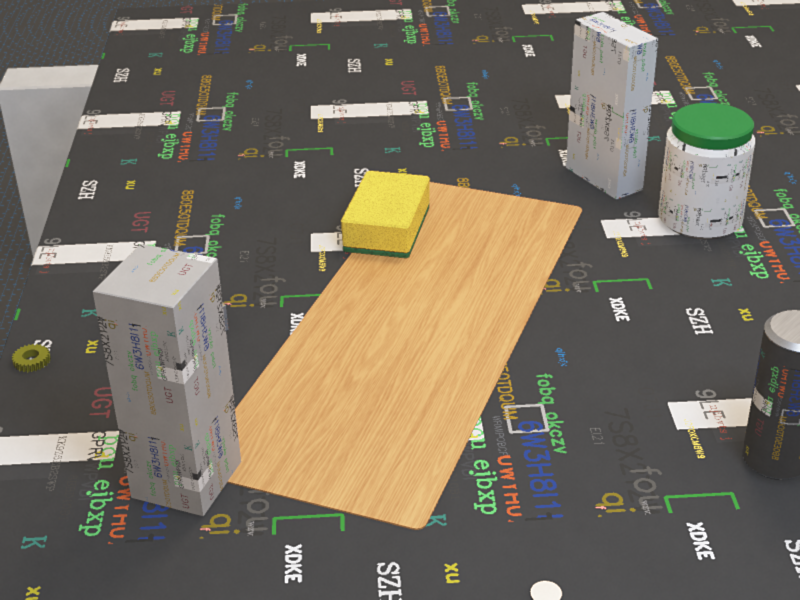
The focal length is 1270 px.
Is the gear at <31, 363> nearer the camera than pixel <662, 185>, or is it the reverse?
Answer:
gear at <31, 363>
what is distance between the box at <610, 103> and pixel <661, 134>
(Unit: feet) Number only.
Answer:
0.6
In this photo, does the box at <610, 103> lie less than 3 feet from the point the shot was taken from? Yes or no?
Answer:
no
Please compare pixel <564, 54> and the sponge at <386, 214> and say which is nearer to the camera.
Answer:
sponge at <386, 214>
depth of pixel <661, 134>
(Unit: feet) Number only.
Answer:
5.0
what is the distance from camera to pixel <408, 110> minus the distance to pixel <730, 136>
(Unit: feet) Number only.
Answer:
1.1
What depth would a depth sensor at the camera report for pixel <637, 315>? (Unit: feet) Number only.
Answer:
4.0
